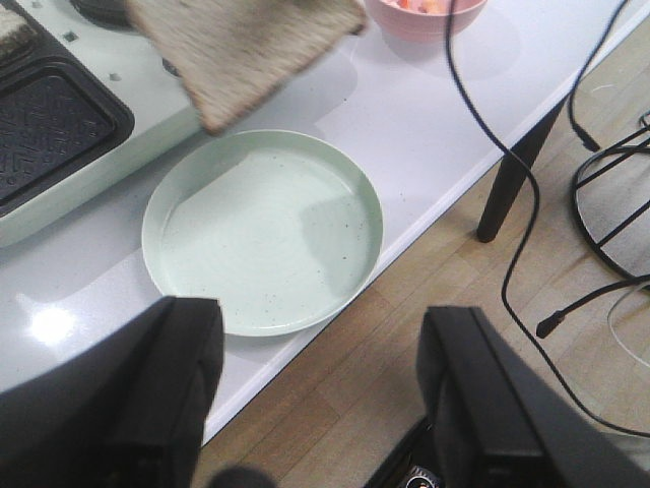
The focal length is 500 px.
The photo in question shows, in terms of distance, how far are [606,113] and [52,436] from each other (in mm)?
1743

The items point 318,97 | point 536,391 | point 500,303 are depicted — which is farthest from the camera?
point 500,303

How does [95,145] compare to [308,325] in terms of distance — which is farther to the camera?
[95,145]

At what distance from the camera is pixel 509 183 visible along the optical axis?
1.06m

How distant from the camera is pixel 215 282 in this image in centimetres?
37.5

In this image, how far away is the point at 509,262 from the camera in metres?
1.25

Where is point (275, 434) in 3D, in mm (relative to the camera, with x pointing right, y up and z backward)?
(-104, -441, -1038)

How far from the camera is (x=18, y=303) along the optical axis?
36.7 cm

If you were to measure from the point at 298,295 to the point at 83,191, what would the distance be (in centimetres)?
17.7

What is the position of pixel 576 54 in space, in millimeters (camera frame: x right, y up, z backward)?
(264, 176, -529)

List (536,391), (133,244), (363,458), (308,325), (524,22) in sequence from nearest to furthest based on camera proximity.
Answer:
(536,391), (308,325), (133,244), (524,22), (363,458)

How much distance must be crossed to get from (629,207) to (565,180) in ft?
0.57

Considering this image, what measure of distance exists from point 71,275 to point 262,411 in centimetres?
77.3

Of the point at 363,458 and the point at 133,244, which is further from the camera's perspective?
the point at 363,458

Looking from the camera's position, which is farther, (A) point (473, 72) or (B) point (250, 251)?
(A) point (473, 72)

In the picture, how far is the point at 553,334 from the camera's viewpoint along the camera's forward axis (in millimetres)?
1162

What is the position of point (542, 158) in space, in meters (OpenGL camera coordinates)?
(0.619, 0.180, -1.430)

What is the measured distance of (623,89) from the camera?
1.57 meters

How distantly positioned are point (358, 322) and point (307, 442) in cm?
28.1

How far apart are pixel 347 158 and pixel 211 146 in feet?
0.38

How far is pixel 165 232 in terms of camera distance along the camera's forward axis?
39.4cm

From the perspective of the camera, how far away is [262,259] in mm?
386

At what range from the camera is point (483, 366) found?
0.09m
